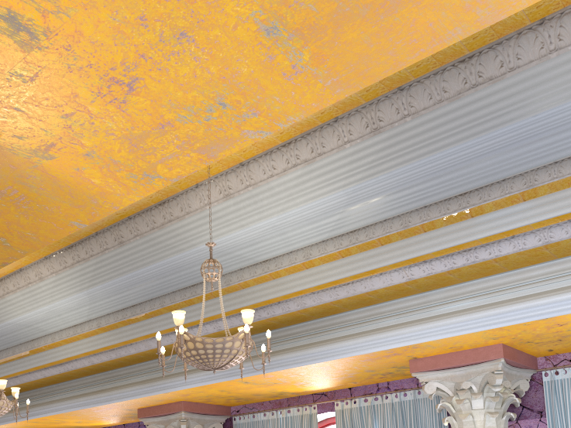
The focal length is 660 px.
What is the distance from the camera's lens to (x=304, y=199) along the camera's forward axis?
643 cm

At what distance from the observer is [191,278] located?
7743 mm

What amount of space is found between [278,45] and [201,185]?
4626 mm

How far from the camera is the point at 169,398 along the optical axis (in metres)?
9.13

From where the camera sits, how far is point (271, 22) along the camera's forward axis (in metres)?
2.32

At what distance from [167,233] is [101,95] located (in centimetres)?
486

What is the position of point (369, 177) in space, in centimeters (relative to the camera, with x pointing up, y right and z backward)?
(29, 72, -606)

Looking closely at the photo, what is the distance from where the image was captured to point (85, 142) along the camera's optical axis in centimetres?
288

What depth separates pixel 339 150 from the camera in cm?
613

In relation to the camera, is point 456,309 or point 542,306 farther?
point 456,309

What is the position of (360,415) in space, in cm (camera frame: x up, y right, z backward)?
(-263, 102, -858)

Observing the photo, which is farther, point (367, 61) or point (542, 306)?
point (542, 306)

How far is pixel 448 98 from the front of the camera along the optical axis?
5573 millimetres

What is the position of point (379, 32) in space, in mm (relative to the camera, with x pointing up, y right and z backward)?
(562, 299, -2397)

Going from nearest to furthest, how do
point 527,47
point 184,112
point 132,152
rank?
point 184,112
point 132,152
point 527,47

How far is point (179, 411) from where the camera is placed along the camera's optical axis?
9.39 metres

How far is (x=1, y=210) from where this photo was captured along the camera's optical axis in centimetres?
340

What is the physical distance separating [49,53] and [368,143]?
3.89 metres

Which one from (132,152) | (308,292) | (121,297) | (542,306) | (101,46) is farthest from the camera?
(121,297)

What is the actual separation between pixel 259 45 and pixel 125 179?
1077 mm

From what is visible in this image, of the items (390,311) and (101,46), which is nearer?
(101,46)

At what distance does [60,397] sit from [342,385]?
469 cm

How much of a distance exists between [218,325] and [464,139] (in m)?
3.67
